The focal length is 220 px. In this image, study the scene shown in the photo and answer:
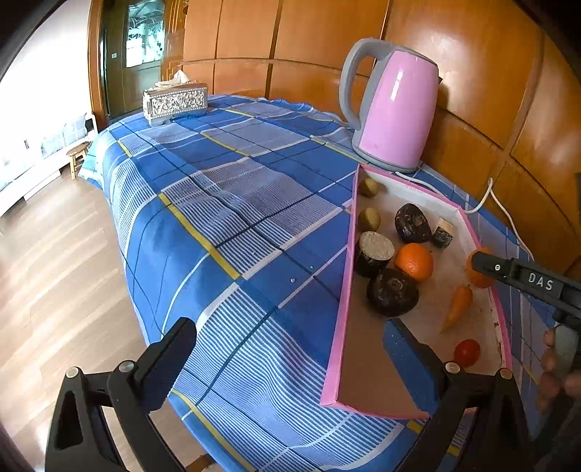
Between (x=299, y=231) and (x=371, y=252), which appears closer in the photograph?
(x=371, y=252)

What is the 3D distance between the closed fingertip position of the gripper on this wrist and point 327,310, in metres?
0.047

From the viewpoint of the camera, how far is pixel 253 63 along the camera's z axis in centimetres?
60.1

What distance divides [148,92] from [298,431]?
0.672 m

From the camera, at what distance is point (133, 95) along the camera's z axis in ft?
7.579

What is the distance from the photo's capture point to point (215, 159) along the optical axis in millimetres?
308

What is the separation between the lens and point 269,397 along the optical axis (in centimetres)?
13.6

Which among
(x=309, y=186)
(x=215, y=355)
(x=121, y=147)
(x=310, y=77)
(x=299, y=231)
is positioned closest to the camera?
(x=215, y=355)

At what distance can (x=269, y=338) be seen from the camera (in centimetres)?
14.8

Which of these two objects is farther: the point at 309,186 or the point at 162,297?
the point at 309,186

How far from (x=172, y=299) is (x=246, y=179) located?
0.173 meters

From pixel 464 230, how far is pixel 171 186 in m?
0.408

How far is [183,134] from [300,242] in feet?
1.219

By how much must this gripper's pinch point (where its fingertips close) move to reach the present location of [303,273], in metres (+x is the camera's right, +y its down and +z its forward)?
(0.012, -0.018, 0.053)

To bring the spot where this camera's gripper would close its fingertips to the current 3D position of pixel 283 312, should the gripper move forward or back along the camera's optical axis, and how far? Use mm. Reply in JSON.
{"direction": "forward", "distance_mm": 29}

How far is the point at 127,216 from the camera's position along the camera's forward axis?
0.235 metres

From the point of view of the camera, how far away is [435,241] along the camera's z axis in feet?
0.767

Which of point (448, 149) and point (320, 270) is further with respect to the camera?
point (448, 149)

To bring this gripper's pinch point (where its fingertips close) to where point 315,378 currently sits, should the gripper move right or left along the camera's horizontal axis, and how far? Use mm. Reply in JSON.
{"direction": "right", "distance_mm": 19}

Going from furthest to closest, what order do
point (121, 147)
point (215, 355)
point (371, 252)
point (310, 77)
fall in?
point (310, 77)
point (121, 147)
point (371, 252)
point (215, 355)

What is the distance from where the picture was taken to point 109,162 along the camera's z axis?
0.313 metres

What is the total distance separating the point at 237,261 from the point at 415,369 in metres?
0.154

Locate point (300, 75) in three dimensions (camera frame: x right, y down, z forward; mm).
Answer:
(39, -563, 543)

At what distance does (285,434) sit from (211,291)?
0.426 ft

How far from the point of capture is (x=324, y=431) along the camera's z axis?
0.118 meters

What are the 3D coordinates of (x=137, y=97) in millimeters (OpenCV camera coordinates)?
(-2502, -2571, 2366)

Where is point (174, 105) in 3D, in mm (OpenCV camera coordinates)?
(-284, -368, 412)
